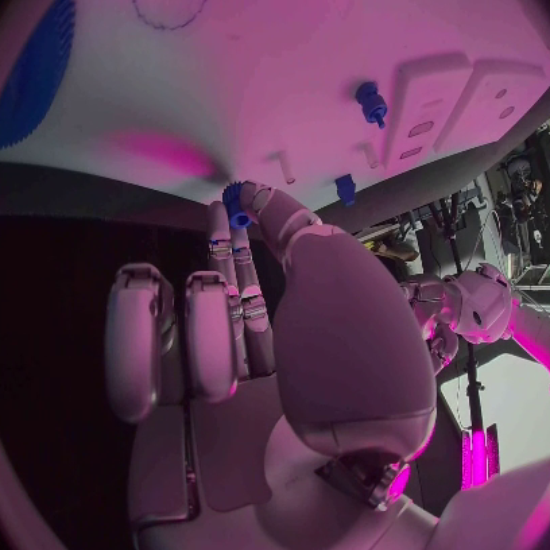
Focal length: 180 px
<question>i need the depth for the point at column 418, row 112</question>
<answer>8.1 cm.</answer>
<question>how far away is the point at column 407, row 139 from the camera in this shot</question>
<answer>11.1 cm.</answer>
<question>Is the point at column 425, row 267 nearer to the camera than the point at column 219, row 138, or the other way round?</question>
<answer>The point at column 219, row 138.</answer>
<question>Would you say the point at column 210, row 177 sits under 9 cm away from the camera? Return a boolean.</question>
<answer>False</answer>
